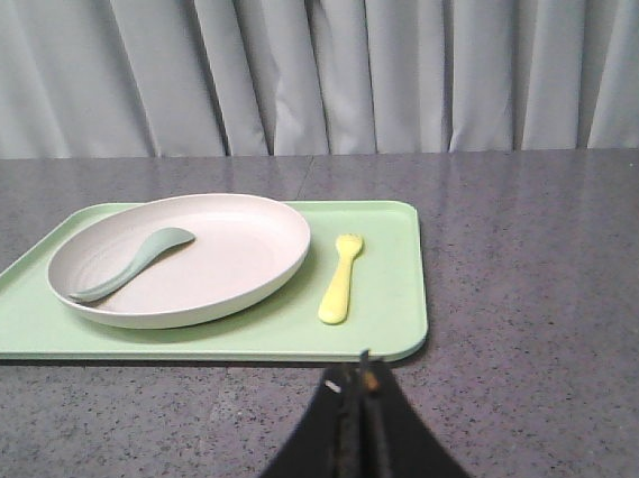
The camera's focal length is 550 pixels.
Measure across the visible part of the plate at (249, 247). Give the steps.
Real span ≈ 21.5 cm
Edges: (48, 283), (309, 240)
Span in pixels = √((309 - 48)² + (283 - 240)²) = 265 px
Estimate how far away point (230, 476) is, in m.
0.31
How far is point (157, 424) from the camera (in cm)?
34.5
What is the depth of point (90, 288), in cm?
46.3
